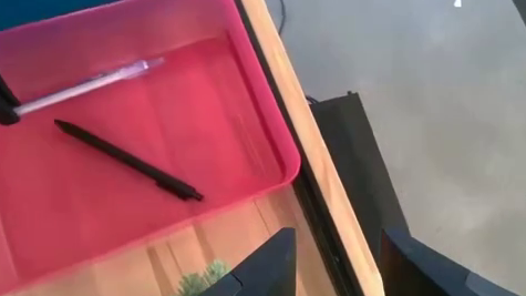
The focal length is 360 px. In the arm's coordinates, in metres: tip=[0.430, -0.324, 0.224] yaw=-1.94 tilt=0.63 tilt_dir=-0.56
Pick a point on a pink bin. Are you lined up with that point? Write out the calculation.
Pink bin: at (52, 206)
Going straight down, the gripper lands at: (287, 263)
Offset right in the picture: about -0.207 m
Offset up in the picture: about 0.047 m
Picture right, in the arm's axes = (cos(yaw), sin(yaw)) = (cos(-1.94), sin(-1.94)) = (-0.361, -0.933)
Picture up, in the arm's axes = (-sin(yaw), cos(yaw)) = (0.933, -0.361)
Move = offset right * picture right + offset up * picture up = -0.207 * (-0.361, -0.933) + 0.047 * (0.933, -0.361) = (0.119, 0.176) m
Goal = tip + move = (0.430, -0.324) + (0.119, 0.176) = (0.549, -0.148) m
Length of the move = sqrt(0.119^2 + 0.176^2) = 0.212 m
Lined up (within 0.02 m)? 0.212 >= 0.02, so no
